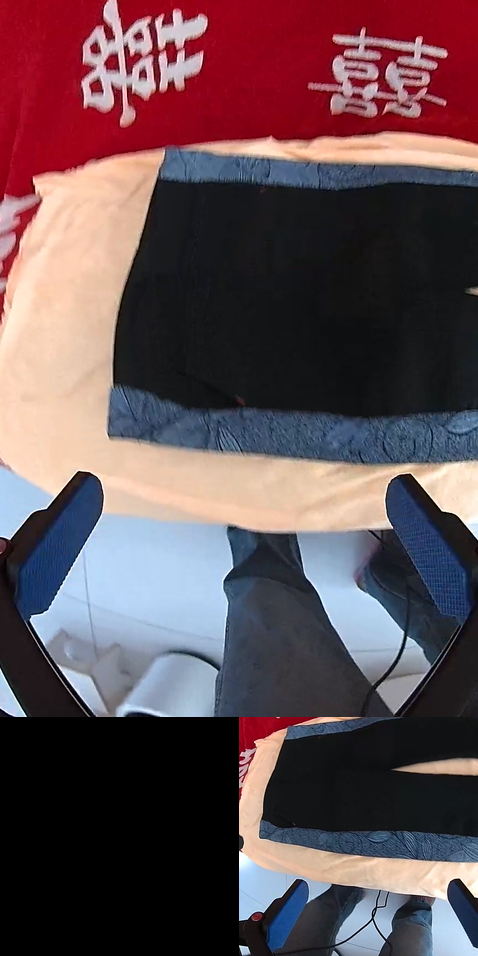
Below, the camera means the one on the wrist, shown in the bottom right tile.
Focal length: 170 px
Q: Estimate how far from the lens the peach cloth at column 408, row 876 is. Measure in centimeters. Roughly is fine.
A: Estimated at 30 cm.
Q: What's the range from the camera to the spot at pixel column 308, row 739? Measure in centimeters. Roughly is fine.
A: Depth: 42 cm.
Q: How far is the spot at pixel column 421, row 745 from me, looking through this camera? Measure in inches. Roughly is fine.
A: Somewhere near 11 in.
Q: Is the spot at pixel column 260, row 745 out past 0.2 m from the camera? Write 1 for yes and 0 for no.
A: 1
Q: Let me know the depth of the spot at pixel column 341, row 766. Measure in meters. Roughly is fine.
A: I'd estimate 0.36 m.
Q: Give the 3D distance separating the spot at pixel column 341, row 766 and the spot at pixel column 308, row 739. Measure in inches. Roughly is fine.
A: Around 7 in, point to point.
